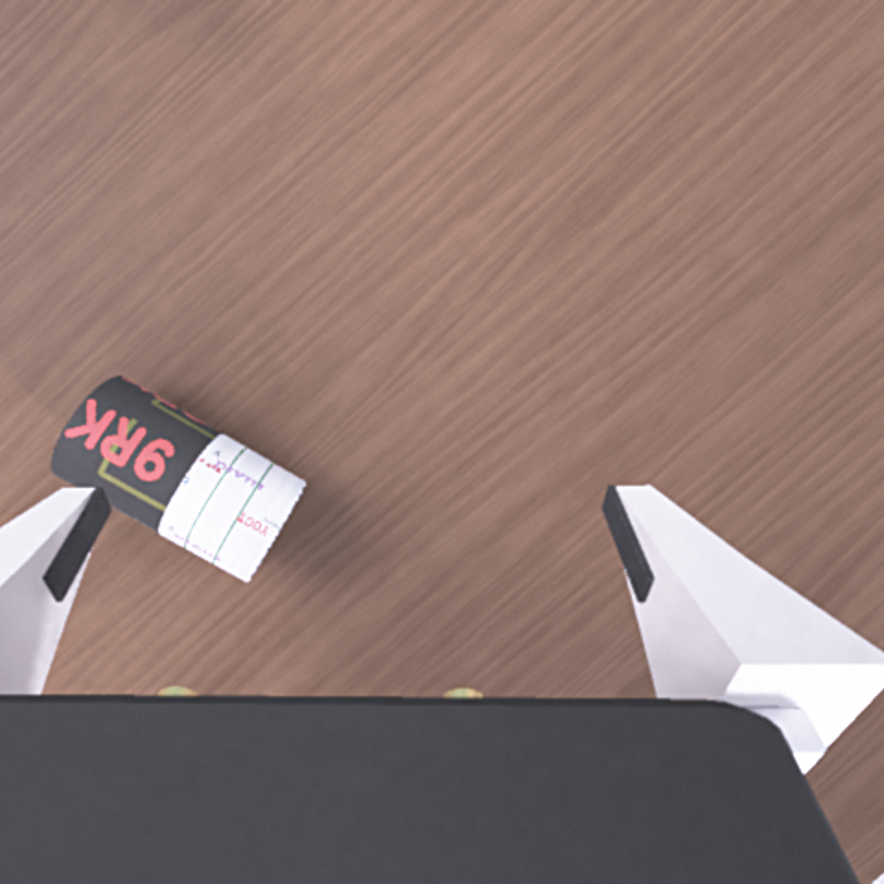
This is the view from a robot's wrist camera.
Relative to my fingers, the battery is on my left.
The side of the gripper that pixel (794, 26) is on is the right.
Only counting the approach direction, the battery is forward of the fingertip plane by 1.1 inches.
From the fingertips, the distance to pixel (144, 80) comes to 5.8 inches.
